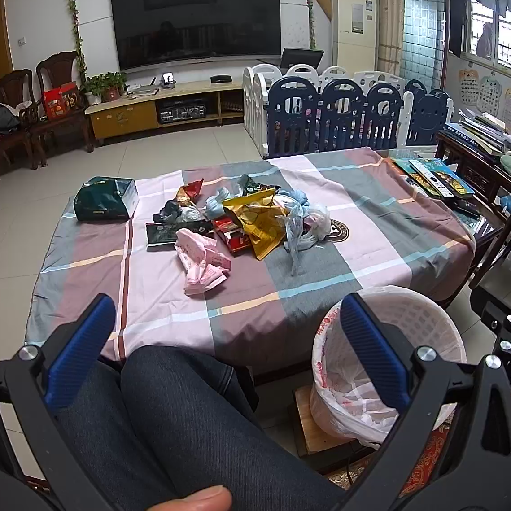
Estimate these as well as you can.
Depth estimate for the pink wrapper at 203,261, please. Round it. 48 cm
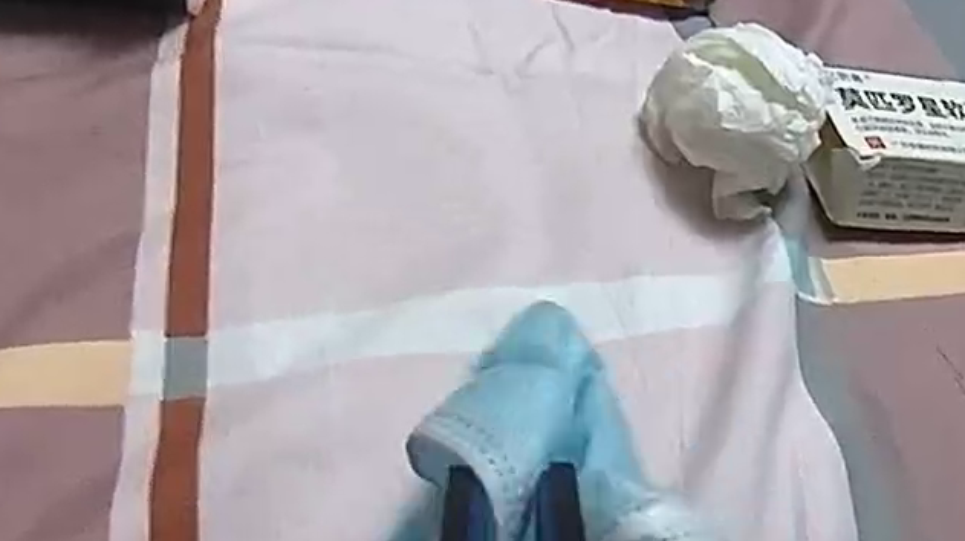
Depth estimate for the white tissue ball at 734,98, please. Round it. 23 cm
